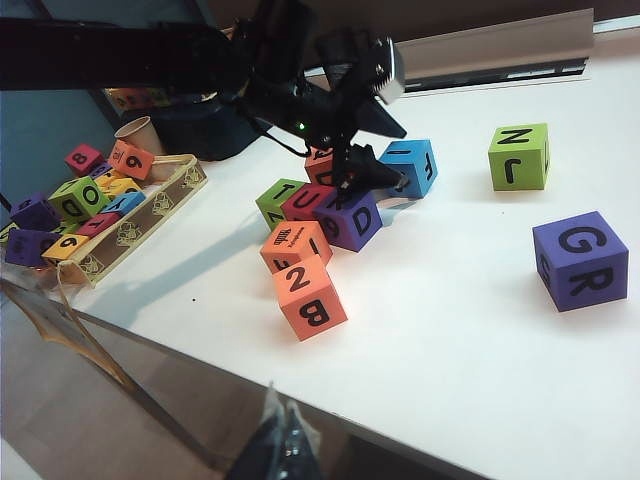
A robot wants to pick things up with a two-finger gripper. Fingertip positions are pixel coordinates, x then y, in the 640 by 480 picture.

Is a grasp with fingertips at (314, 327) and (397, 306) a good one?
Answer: No

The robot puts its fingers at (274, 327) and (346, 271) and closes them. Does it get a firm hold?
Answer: Yes

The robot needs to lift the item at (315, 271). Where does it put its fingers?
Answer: [[278, 316], [346, 284]]

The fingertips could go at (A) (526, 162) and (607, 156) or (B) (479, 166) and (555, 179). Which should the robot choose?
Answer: B

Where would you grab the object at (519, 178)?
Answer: [[485, 164], [560, 159]]

